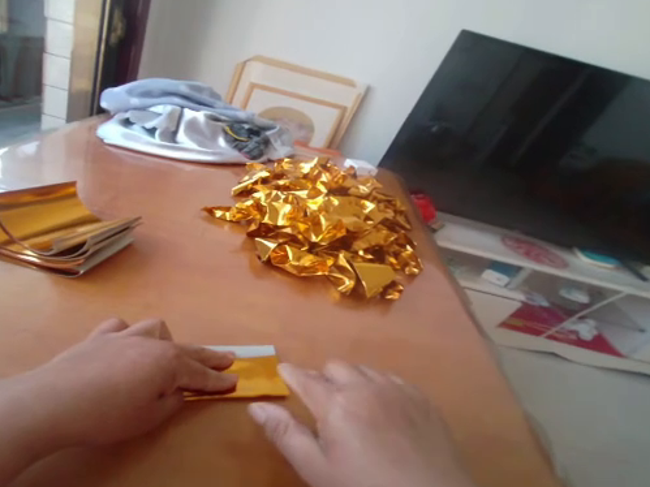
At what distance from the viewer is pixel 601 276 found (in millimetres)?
1741

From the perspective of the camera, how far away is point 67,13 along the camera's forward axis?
1.11 meters

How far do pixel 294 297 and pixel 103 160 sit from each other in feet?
4.21

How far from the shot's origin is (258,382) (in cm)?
37.1

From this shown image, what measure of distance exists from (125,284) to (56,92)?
1331 mm

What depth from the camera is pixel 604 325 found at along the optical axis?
2.00 m

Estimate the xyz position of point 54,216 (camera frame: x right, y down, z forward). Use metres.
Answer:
(-0.321, -0.042, 0.449)

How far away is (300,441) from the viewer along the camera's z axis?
0.898 feet

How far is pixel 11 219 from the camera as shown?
417mm

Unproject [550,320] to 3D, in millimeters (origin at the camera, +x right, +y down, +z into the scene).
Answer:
(950, 430, 2003)

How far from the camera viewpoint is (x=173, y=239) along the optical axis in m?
0.56

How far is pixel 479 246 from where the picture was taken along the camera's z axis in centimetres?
155.6

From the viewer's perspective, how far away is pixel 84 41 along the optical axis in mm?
1315

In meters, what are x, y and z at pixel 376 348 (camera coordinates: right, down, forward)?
(0.050, 0.146, 0.464)
